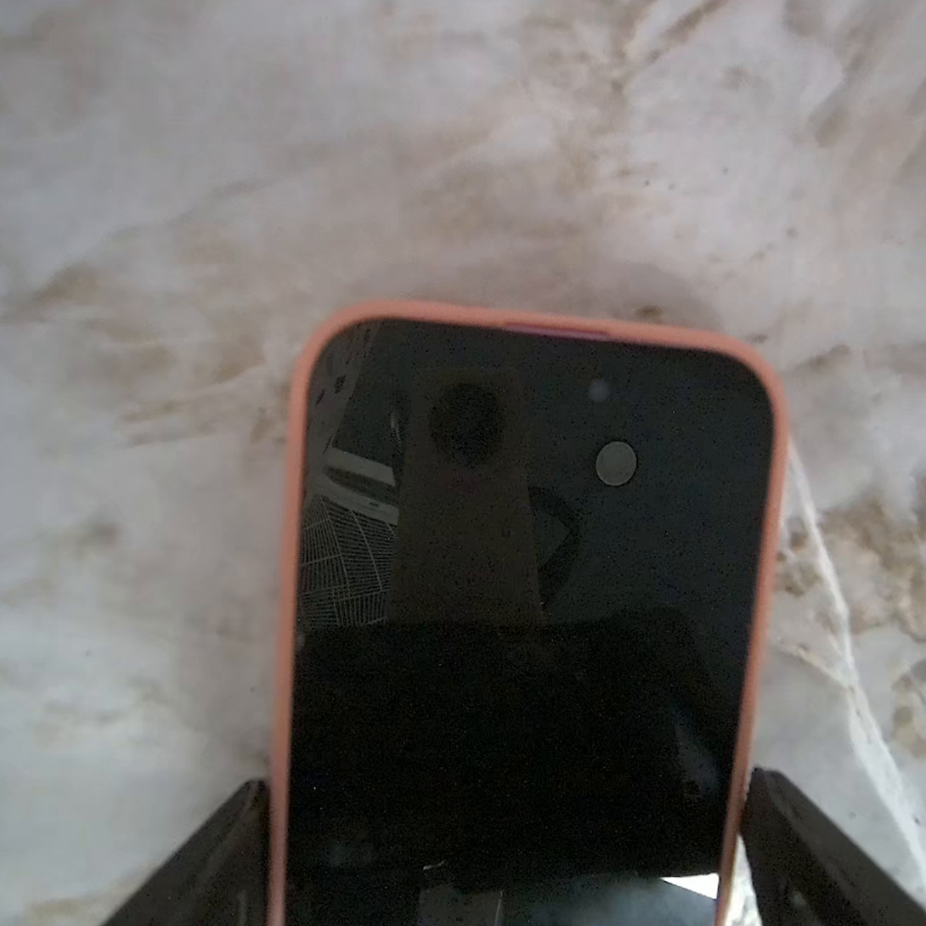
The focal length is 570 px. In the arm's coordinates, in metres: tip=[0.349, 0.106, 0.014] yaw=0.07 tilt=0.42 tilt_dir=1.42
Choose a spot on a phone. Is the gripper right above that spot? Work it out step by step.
Phone: pixel (438, 731)
Going straight down, the gripper lands at: (504, 820)
Gap right in the image ~ -0.010 m
Gap up in the image ~ 0.017 m
Image right, in the arm's axes = (cos(yaw), sin(yaw)) = (cos(0.07), sin(0.07)) = (0.998, 0.070)
Image up, in the arm's axes = (-sin(yaw), cos(yaw)) = (-0.070, 0.998)
Move = gap right * image right + gap up * image up = -0.010 * (0.998, 0.070) + 0.017 * (-0.070, 0.998) = (-0.011, 0.016) m
New position = tip + move = (0.349, 0.106) + (-0.011, 0.016) = (0.338, 0.122) m
Length of the move = sqrt((-0.011)**2 + 0.016**2) = 0.019 m
Lined up (within 0.02 m)? 0.019 < 0.02, so yes
